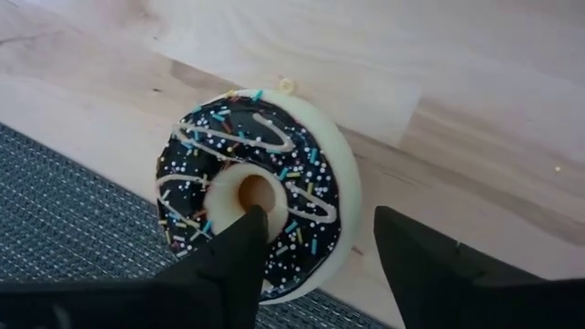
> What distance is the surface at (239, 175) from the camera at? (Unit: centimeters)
11.1
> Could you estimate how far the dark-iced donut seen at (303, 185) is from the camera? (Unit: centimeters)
10.3
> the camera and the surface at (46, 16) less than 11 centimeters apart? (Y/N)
N
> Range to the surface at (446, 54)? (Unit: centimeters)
11.4
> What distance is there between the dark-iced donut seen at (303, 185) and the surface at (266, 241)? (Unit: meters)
0.023
